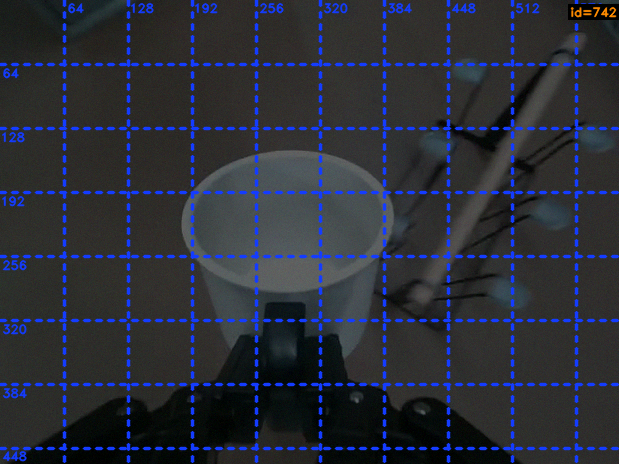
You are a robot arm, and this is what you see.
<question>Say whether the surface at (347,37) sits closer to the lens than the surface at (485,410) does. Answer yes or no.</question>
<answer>No.</answer>
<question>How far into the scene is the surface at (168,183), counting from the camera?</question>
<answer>Approx. 0.487 metres.</answer>
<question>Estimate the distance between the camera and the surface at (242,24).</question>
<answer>Approx. 0.530 metres.</answer>
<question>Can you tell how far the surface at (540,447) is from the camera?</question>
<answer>Approx. 0.388 metres.</answer>
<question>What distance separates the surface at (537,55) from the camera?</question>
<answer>Approx. 0.482 metres.</answer>
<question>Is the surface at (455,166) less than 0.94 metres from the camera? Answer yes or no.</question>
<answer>Yes.</answer>
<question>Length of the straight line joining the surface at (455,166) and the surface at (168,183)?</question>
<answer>Approx. 0.367 metres.</answer>
